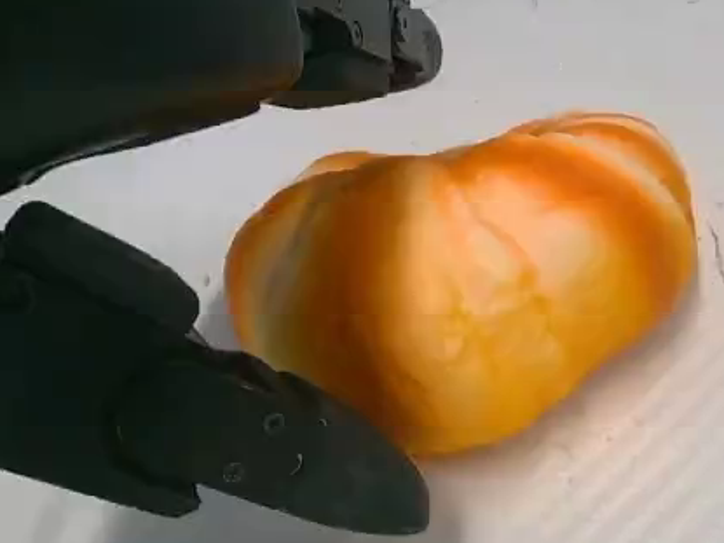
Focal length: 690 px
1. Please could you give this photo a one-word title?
Bread
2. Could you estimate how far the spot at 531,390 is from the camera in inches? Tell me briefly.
It's roughly 5 inches from the lens.
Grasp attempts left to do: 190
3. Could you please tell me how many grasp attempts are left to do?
There are 190 grasp attempts left to do.
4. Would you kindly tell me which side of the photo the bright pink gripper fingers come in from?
The gripper fingers come in from the left, but they are black rather than bright pink.
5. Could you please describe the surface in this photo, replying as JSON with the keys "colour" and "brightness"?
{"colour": "white", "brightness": "light"}
